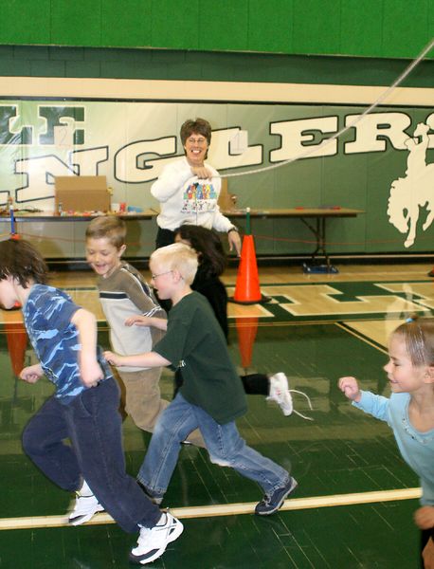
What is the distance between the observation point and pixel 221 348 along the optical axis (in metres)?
4.04

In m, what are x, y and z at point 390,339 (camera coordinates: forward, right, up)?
(3.16, 0.69, -0.22)

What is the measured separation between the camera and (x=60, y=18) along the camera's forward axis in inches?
515

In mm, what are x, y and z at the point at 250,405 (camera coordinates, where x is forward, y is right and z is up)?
(6363, 270, -968)

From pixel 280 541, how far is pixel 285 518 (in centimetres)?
27

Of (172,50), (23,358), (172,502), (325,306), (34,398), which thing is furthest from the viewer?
(172,50)

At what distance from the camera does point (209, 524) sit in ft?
14.1

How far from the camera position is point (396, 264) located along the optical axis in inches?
579

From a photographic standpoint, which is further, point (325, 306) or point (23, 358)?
point (325, 306)

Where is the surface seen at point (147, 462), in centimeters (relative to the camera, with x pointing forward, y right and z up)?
(433, -38, -97)

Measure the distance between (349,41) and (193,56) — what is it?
2.78m

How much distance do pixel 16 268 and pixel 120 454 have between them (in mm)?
993

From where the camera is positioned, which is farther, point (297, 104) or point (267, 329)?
point (297, 104)

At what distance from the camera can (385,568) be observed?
3.82 m

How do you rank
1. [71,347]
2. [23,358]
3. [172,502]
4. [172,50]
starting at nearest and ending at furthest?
[71,347], [172,502], [23,358], [172,50]

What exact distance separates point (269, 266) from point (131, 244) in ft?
8.31

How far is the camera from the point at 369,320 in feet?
31.4

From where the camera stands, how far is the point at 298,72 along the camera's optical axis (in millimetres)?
14172

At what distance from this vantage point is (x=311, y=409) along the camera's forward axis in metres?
6.26

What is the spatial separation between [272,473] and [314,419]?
5.81ft

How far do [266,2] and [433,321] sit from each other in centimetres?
1173

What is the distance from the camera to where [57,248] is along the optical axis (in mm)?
13430

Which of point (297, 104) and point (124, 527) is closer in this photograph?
point (124, 527)
